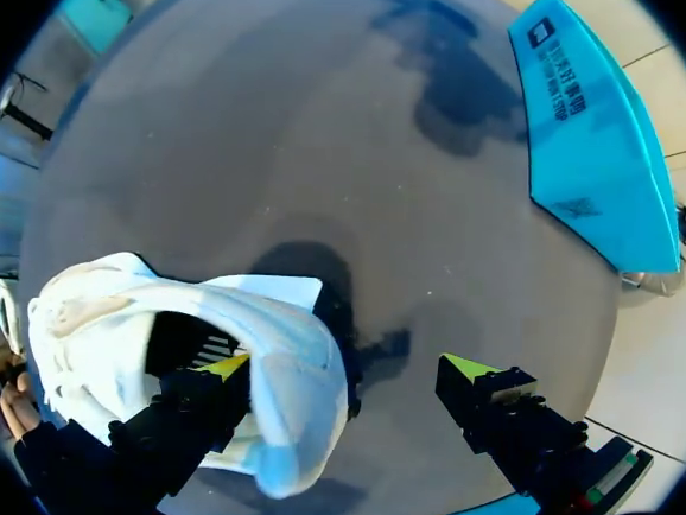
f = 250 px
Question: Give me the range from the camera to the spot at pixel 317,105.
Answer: 17.3 centimetres.

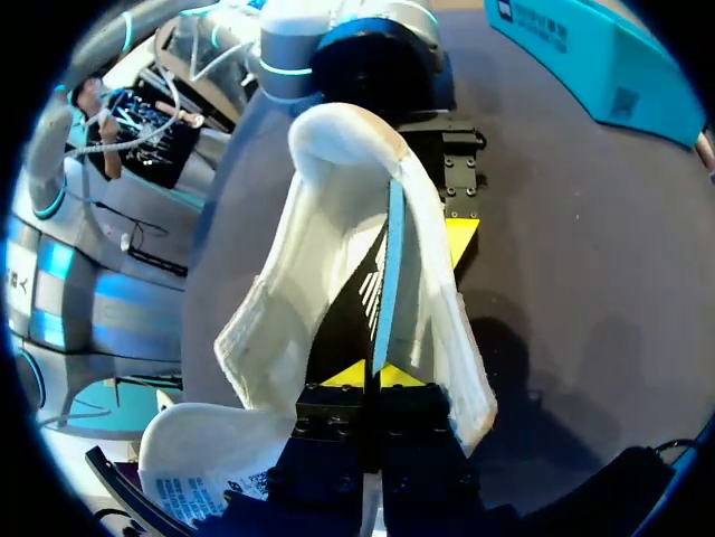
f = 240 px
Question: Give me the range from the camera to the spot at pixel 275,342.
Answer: 11.2 centimetres.

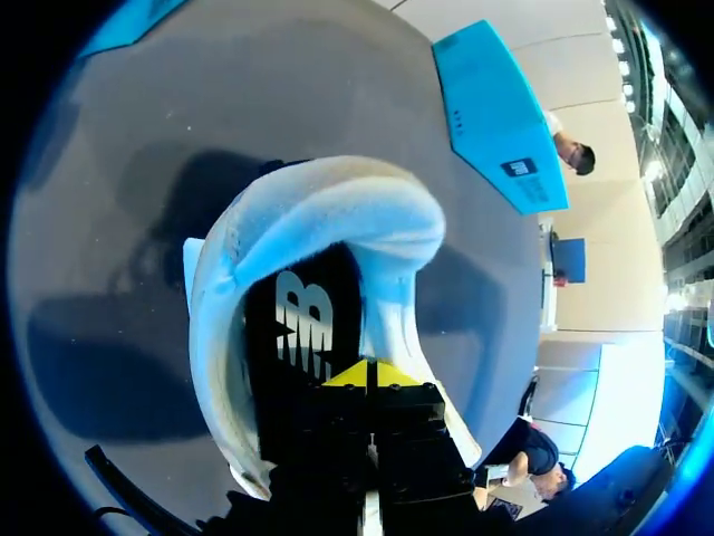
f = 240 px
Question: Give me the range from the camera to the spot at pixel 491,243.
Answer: 35.3 centimetres.

